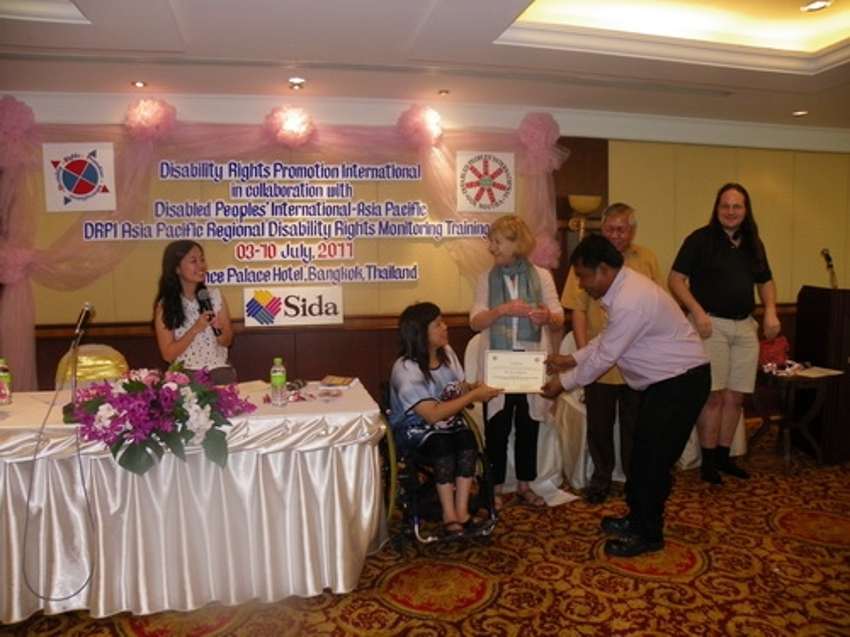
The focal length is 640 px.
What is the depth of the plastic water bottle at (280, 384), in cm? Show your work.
Endpoints: (278, 357), (279, 406)
True size ≈ 21.6 cm
Apparent size = √((279 - 278)² + (406 - 357)²) = 49 px
Distance from the camera = focal length × true size / apparent size = 640 × 21.6 / 49 = 282.1 cm
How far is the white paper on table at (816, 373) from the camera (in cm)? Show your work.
Endpoints: (796, 372), (843, 372)
True size ≈ 32.2 cm
Apparent size = 843 - 796 = 47 px
Distance from the camera = focal length × true size / apparent size = 640 × 32.2 / 47 = 438.5 cm
